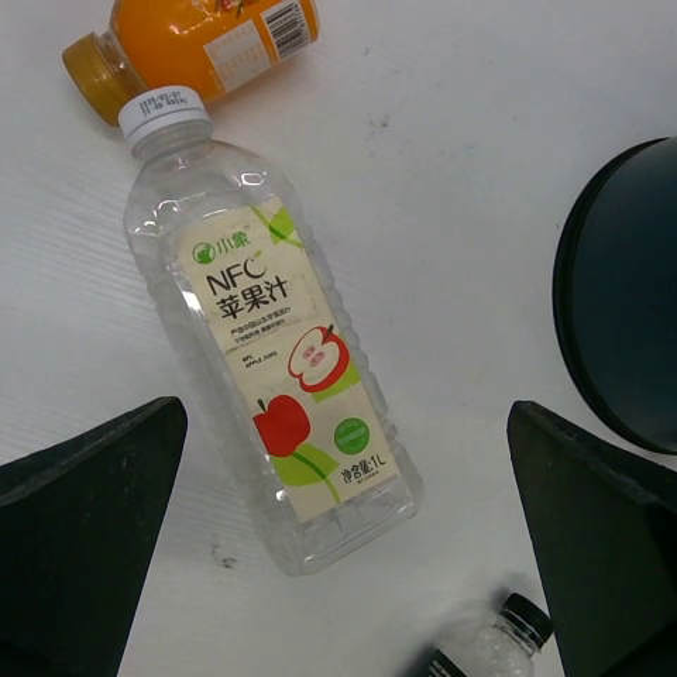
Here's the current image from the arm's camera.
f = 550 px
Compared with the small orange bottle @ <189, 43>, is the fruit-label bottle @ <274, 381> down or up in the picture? Down.
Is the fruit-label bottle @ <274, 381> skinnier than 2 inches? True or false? False.
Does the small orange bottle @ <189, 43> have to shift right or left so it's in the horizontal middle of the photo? Right.
